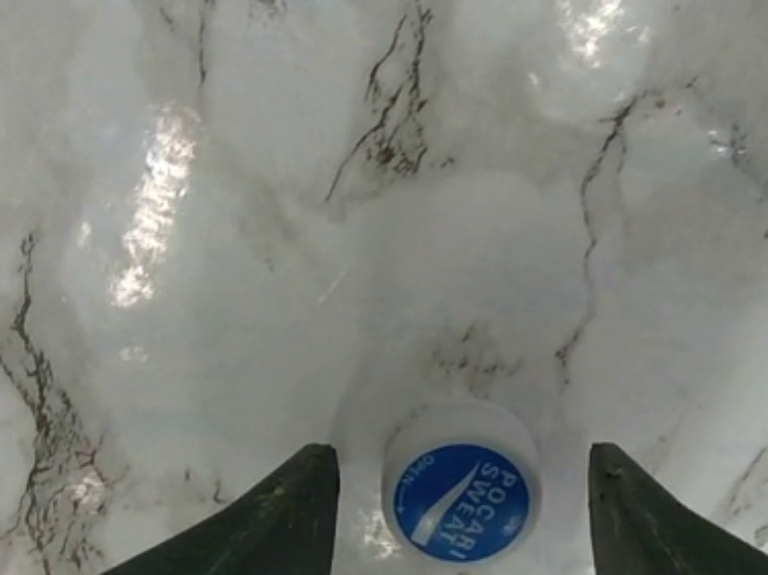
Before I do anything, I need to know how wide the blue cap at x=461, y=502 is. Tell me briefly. Side to side, the width of the blue cap at x=461, y=502 is about 2.3 cm.
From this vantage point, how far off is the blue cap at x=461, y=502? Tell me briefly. The distance from the camera to the blue cap at x=461, y=502 is 13.3 cm.
